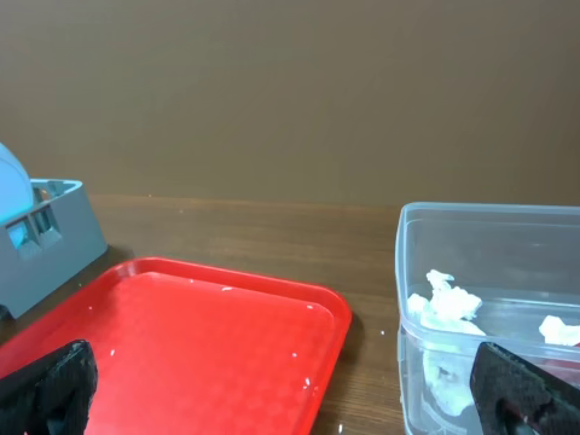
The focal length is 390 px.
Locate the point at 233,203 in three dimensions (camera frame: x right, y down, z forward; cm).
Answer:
(-9.6, -2.4, 67.0)

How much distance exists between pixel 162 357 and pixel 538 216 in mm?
357

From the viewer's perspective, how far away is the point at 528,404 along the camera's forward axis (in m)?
0.075

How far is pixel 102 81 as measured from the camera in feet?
2.163

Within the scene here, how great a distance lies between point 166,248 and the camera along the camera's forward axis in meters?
0.547

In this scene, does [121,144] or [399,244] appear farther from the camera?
[121,144]

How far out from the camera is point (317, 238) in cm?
53.8

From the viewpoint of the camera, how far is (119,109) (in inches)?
26.53

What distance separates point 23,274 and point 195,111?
34.4cm

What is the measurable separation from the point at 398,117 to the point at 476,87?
4.11 inches

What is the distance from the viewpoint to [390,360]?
0.336 meters

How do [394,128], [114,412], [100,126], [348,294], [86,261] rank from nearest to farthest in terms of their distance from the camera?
[114,412] < [348,294] < [86,261] < [394,128] < [100,126]

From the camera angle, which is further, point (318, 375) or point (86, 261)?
point (86, 261)

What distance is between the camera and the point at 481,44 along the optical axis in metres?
0.488

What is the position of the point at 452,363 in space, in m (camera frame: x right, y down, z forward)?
(0.093, 0.083, 0.225)

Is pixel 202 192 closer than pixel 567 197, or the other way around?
pixel 567 197

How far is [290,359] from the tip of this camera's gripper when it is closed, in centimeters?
26.4

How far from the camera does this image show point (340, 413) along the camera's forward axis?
0.293 meters

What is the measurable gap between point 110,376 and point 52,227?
0.227 meters

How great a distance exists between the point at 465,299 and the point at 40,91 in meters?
0.771

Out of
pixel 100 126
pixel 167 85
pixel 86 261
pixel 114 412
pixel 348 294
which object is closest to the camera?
pixel 114 412

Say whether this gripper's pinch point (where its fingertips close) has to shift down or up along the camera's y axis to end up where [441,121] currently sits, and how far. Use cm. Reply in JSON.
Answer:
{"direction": "up", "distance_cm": 16.7}

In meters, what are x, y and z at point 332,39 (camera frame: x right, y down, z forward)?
(0.058, -0.243, 0.532)

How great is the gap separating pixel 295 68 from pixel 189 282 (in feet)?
1.092

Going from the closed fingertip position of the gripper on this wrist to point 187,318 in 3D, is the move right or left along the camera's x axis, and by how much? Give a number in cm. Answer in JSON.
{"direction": "left", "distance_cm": 10.3}

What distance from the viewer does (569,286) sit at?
0.361 metres

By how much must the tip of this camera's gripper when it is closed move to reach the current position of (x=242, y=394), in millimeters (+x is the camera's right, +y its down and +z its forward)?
(-37, 107, 218)
